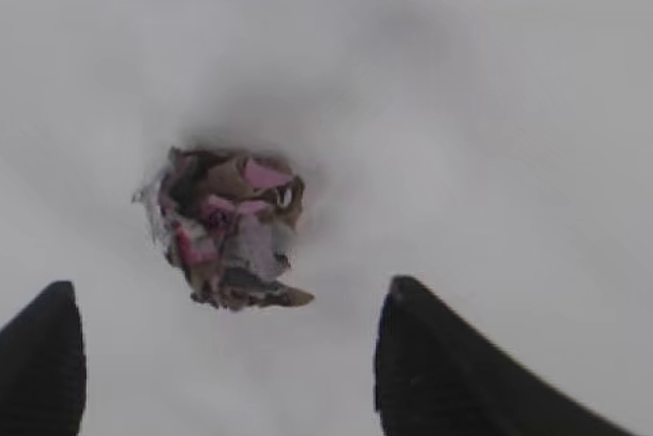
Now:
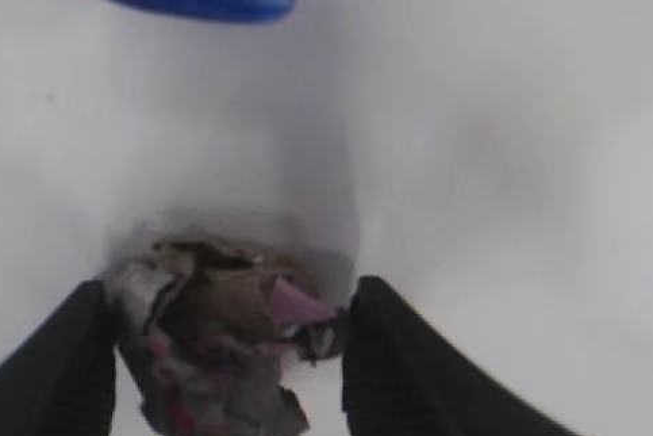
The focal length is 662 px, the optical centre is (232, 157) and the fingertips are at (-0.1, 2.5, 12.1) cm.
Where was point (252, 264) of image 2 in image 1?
[234, 156]
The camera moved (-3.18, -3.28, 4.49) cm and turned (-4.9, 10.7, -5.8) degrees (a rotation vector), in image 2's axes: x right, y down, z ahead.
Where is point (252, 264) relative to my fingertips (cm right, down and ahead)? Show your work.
Same point in image 1: (234, 156)
Lens distortion: small
Corrected for the turn = (234, 156) rotated by (4.9, -10.7, 5.8) degrees = (112, 93)
Parallax in y = 93 - 264 = -171 px
Pixels from centre = 93 - 157 = -64 px
Depth = (focal length × move down - pixels from centre × move ahead) / parallax = (662 × (-3.28) - (-64) × 4.49) / (-171) = (-2171.36 - (-287.36)) / (-171) = -1884 / (-171) = 11.0 cm
Right of the camera = (x - centre x) × depth / focal length = (252 - 232) × 11.0 / 662 = 0.3 cm
Down from the camera = (y - centre y) × depth / focal length = (264 - 157) × 11.0 / 662 = 1.8 cm
From the fingertips = (right, down, depth) - fingertips = (0.3, 1.8, 11.0) - (-0.1, 2.5, 12.1) = (0.4, -0.7, -1.1) cm
Between the fingers? maybe
